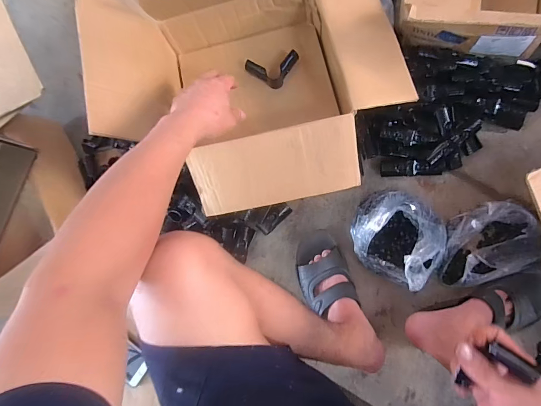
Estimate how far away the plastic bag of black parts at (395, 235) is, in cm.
63.2
